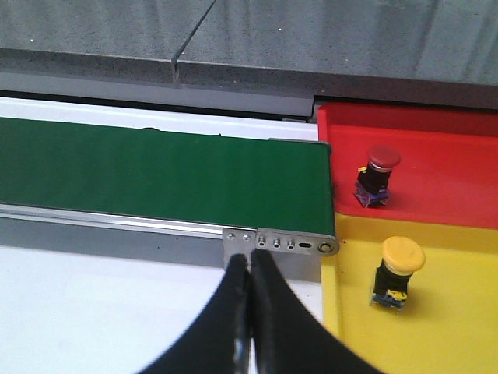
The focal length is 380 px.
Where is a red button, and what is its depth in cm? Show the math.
Position in the image: (384, 156)
Endpoints: (368, 156), (400, 156)
Size in pixels = 400 - 368 = 32 px
Actual size ≈ 3.5 cm
Depth = focal length · actual size / size in pixels = 380 · 3.5 / 32 = 41.6 cm
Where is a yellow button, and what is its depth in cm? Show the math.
Position in the image: (403, 255)
Endpoints: (383, 254), (424, 254)
Size in pixels = 424 - 383 = 41 px
Actual size ≈ 3.5 cm
Depth = focal length · actual size / size in pixels = 380 · 3.5 / 41 = 32.4 cm
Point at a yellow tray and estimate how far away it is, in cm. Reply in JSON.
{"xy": [445, 330], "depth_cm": 36.8}
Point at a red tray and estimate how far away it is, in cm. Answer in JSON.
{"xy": [443, 182], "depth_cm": 52.6}
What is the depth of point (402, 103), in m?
0.60
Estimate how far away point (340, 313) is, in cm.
36.7
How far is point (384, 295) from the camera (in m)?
0.37
